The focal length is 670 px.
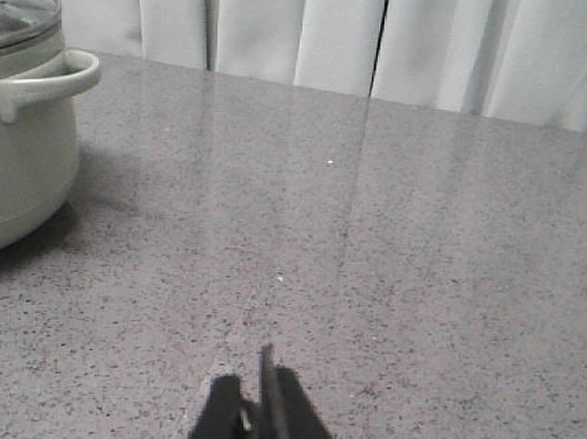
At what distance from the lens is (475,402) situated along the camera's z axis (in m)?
0.358

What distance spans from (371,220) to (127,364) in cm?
24.0

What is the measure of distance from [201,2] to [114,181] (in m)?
0.340

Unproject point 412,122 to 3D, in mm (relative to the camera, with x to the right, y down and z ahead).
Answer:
(126, -103, 732)

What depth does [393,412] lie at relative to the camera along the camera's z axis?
34.4 cm

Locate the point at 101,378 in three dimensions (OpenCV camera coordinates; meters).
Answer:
(-0.098, 0.082, 0.339)

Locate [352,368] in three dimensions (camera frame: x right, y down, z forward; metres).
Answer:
(0.032, 0.081, 0.369)

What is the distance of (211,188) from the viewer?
1.786ft

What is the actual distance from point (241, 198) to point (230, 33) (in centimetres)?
33.2

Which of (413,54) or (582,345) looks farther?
(413,54)

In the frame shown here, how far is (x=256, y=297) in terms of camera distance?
1.370ft

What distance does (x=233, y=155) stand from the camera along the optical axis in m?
0.607

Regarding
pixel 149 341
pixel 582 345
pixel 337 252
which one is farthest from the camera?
pixel 337 252

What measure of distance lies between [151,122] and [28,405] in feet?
1.271

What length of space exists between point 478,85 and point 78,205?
469 millimetres

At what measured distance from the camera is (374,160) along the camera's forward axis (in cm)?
62.8

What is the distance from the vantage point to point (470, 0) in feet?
2.342

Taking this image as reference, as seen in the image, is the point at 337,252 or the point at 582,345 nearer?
the point at 582,345

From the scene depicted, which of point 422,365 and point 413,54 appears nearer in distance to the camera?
point 422,365

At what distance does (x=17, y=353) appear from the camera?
0.347m

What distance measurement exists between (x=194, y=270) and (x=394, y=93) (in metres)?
0.427

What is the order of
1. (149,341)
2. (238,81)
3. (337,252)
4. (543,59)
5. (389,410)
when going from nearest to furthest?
(389,410) → (149,341) → (337,252) → (543,59) → (238,81)

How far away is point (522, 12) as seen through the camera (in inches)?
27.81
